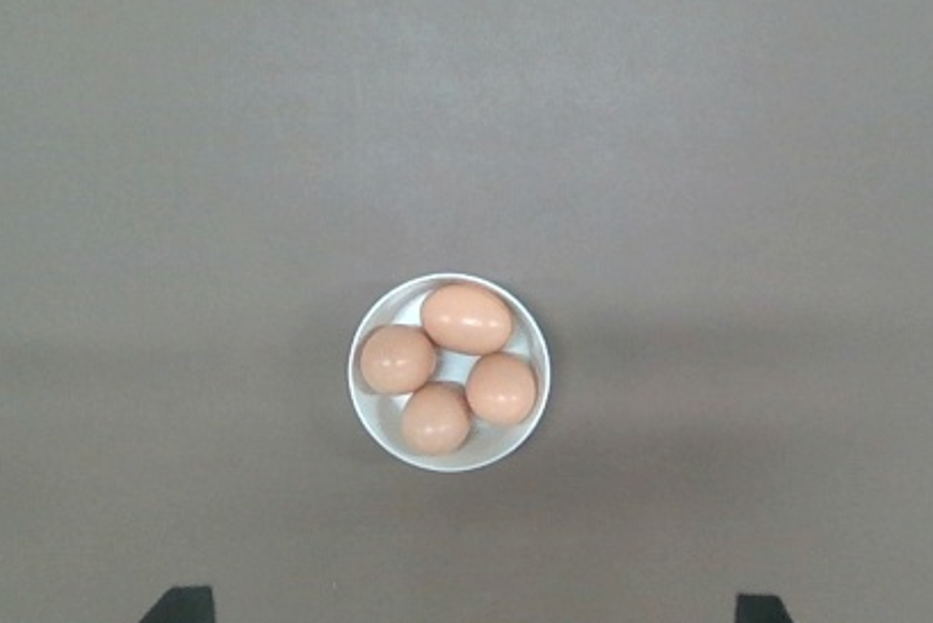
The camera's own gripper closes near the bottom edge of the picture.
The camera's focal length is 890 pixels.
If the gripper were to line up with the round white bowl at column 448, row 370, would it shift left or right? The round white bowl at column 448, row 370? left.
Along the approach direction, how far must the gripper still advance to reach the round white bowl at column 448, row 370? Around 39.2 centimeters forward.
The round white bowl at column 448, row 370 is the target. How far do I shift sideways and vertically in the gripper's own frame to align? Shift 4.4 centimeters left and 3.4 centimeters down.
